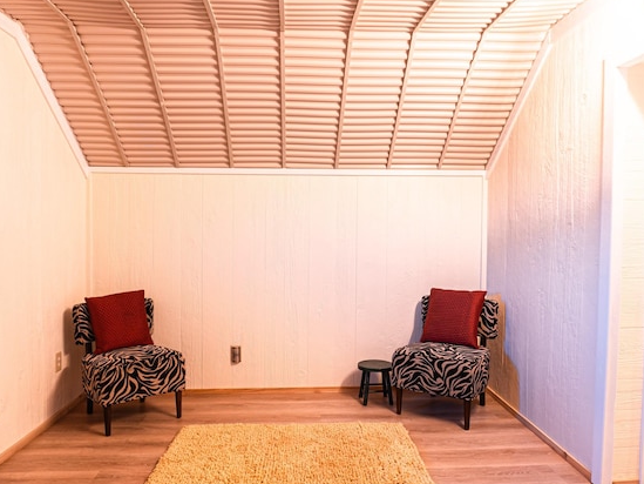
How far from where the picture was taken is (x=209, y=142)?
3720 mm

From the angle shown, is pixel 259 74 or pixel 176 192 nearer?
pixel 259 74

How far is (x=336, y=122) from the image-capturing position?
143 inches

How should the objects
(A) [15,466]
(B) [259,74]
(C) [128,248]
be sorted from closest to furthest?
1. (A) [15,466]
2. (B) [259,74]
3. (C) [128,248]

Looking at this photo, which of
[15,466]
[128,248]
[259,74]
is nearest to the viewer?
[15,466]

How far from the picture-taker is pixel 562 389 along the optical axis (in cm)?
287

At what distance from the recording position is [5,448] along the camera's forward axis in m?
2.71

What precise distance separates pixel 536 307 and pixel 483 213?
44.0 inches

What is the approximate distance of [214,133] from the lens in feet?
11.9

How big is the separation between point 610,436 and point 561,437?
0.44 meters

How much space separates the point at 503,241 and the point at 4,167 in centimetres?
341

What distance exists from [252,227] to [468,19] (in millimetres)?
2169

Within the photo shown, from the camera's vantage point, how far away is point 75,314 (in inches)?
132

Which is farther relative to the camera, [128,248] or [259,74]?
[128,248]

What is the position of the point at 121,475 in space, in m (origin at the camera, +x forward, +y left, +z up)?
(2.57, 1.07, -1.25)

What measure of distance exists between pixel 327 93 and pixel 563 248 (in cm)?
184

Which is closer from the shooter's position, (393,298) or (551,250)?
(551,250)

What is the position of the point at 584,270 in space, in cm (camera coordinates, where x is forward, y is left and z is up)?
(267, -143, -16)

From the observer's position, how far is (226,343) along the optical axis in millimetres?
3971

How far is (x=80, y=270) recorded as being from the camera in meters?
3.71

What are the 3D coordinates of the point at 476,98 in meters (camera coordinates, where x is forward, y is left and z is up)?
(3.49, -1.10, 1.03)

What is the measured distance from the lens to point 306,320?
403 cm

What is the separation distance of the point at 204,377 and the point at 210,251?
3.39 ft
